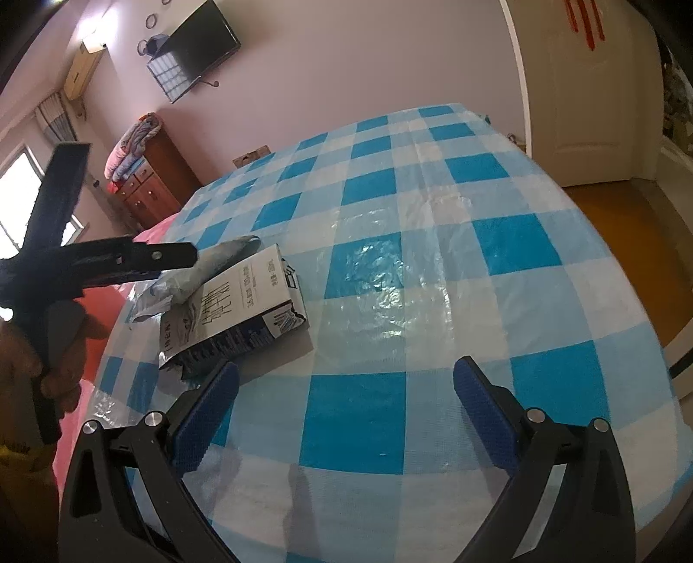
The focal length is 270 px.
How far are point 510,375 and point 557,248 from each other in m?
0.101

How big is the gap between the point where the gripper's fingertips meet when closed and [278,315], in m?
0.059

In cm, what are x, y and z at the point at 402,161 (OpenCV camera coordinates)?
(6.1, -14.3, 27.8)

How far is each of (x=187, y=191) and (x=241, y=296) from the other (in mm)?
2214

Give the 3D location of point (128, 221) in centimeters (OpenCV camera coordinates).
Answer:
(-233.0, -69.7, 205.4)

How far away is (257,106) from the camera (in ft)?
4.260

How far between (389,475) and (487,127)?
0.394 m

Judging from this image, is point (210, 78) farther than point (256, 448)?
Yes

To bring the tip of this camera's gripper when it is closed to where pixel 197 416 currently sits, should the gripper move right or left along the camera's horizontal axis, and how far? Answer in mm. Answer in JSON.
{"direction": "left", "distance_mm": 52}

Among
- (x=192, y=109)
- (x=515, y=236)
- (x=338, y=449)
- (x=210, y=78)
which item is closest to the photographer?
(x=338, y=449)

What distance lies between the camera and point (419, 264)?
0.179m

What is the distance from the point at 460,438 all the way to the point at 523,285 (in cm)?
9.8

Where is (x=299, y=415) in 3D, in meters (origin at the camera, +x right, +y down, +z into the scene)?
(-0.028, 0.074, 0.140)

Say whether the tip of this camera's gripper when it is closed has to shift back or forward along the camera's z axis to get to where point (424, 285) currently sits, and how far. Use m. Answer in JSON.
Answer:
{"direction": "forward", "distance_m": 0.038}

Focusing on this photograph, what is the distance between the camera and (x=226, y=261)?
0.226 meters

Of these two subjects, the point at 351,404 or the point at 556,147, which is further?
the point at 556,147

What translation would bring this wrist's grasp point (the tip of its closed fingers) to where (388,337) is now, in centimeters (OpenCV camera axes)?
(2.2, -0.7, 2.5)

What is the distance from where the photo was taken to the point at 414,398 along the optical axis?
0.415ft

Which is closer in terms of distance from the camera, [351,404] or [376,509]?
[376,509]

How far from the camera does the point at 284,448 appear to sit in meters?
0.130

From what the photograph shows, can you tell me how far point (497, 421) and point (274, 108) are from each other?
174.0cm

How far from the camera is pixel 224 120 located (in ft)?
4.591

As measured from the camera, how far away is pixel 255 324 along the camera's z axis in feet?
0.532

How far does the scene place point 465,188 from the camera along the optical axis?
0.214m

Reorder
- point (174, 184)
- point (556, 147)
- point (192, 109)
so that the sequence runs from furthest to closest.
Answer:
point (174, 184) → point (192, 109) → point (556, 147)

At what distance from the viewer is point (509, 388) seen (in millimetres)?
110

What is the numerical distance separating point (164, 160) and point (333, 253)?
7.194 ft
